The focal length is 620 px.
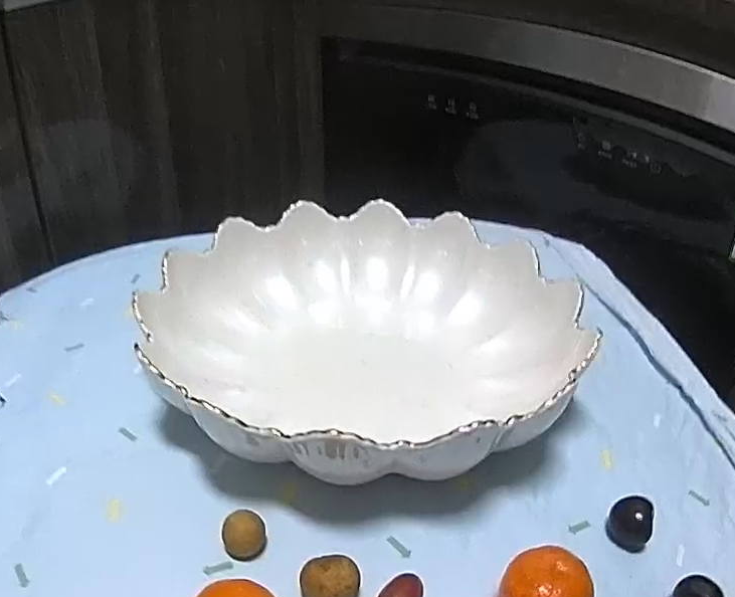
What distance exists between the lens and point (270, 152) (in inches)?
33.29

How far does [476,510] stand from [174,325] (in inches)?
8.73

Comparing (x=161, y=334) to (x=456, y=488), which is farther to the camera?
(x=161, y=334)

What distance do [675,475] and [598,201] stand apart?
365 mm

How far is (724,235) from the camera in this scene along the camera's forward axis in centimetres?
54.7

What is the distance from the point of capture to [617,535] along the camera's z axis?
29.5 cm

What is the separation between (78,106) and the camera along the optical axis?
0.60 meters

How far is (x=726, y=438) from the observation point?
14.75 inches

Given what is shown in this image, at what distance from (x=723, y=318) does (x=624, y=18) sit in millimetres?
311

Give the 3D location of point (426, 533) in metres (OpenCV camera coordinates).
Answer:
(0.033, 0.118, 0.300)

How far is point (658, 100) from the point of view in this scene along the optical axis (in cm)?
54.2

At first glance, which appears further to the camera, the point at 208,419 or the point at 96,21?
the point at 96,21

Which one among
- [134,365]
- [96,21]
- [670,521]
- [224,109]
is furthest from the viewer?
[224,109]

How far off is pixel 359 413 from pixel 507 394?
0.10 meters

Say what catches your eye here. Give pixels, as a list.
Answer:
- bowl (558, 377)

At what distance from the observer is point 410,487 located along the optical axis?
1.075 feet

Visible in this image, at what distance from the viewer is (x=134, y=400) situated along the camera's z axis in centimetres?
38.1

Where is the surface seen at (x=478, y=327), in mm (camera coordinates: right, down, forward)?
(82, 19, 455)
